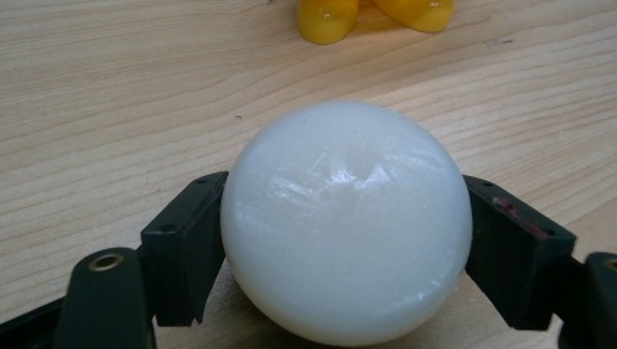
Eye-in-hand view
Of the two, the orange bowl near [327, 16] and the white ball near [346, 222], which one is farther back?
the orange bowl

What is the true 3D distance from the desk near [107, 109] to the orange bowl near [327, 16]? Round it. Spell it out.
eleven centimetres

is the surface at [547, 47] more distant from the lens than the desk near [107, 109]
(Y/N)
Y

What depth would a depth sensor at the camera report for the surface at [548, 307]? Round it. Spell it out.
seven centimetres

What's the depth of the surface at [142, 261] in this frame? Round it. Spell it out.
seven centimetres

Which is the more faraway one, the surface at [381, 282] or the surface at [542, 66]?
the surface at [542, 66]

The surface at [359, 317] to the surface at [547, 47], how far? Round it. Spell it out.
nineteen centimetres

Could you estimate how far the surface at [311, 298] is from the camera? Round it. Spell it out.
seven centimetres

